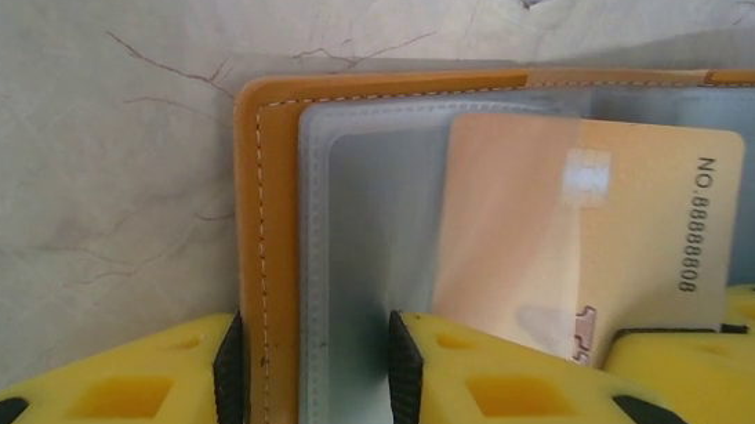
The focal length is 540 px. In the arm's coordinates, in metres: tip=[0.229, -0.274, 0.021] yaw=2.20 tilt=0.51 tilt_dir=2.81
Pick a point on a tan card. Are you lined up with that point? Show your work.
Tan card: at (639, 207)
Going straight down, the gripper lands at: (318, 342)
Gap right in the picture: about 0.056 m
Gap up in the picture: about 0.021 m
Picture right, in the arm's axes = (cos(yaw), sin(yaw)) = (cos(2.20), sin(2.20)) = (-0.589, 0.808)
Picture up, in the arm's axes = (-sin(yaw), cos(yaw)) = (-0.808, -0.589)
Move = gap right * picture right + gap up * picture up = 0.056 * (-0.589, 0.808) + 0.021 * (-0.808, -0.589) = (-0.050, 0.033) m
New position = tip + move = (0.229, -0.274) + (-0.050, 0.033) = (0.179, -0.241) m
Distance to move = sqrt((-0.050)^2 + 0.033^2) = 0.060 m
Lined up (within 0.02 m)? 0.060 >= 0.02, so no
